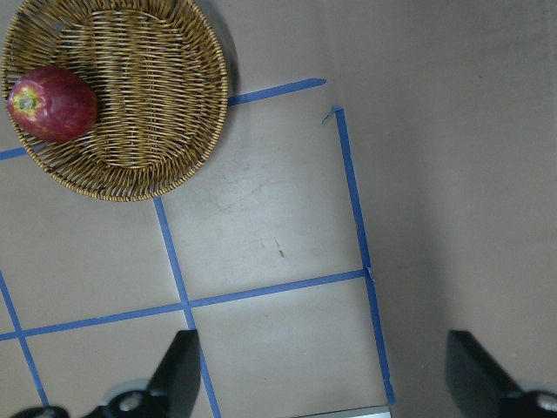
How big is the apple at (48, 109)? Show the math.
True size ≈ 7.6 cm
Edges: (27, 131), (80, 78)
Size in pixels = √((80 − 27)² + (131 − 78)²) = 75 px
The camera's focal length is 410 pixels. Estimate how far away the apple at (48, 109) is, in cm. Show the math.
Depth = focal length × true size / size in pixels = 410 × 7.6 / 75 = 41.5 cm
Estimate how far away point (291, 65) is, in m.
0.457
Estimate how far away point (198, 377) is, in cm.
13.6
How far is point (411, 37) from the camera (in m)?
0.444
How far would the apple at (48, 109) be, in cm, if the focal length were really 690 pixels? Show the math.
Depth = focal length × true size / size in pixels = 690 × 7.6 / 75 = 69.9 cm
